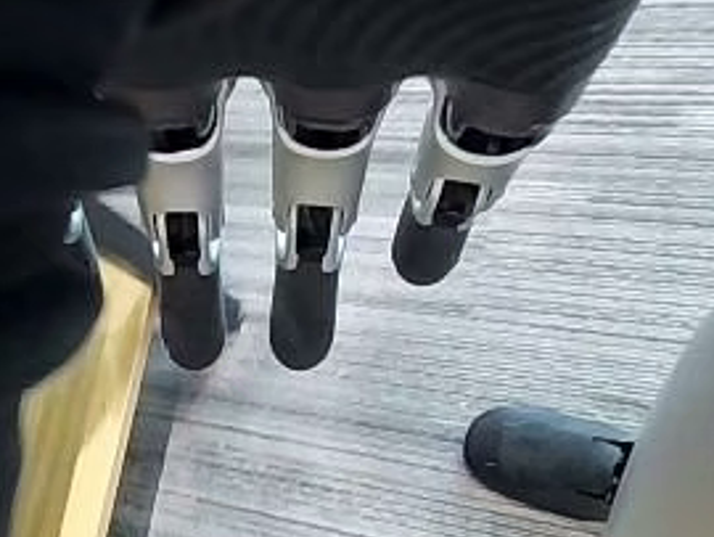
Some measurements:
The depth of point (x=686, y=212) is 0.567 m.
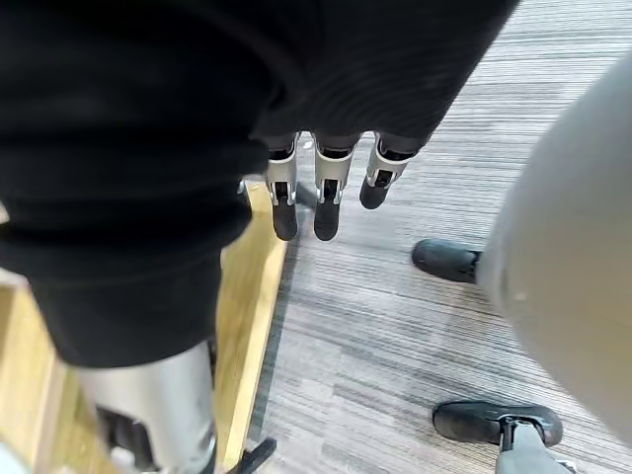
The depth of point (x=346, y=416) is 0.567 m.
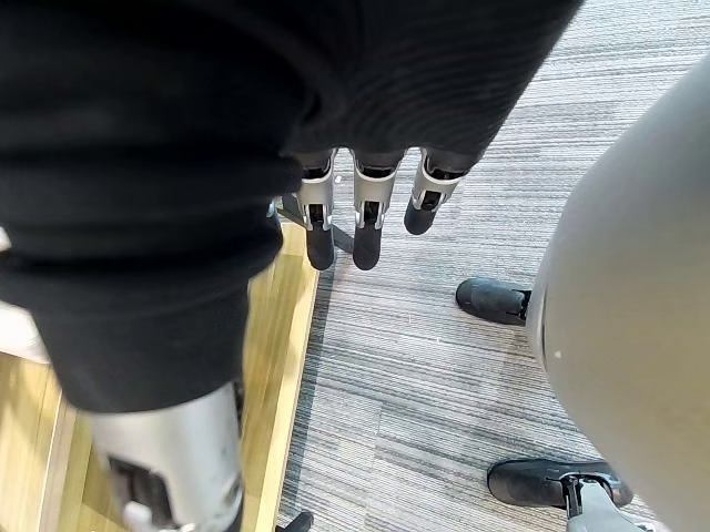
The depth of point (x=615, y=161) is 0.133 m.
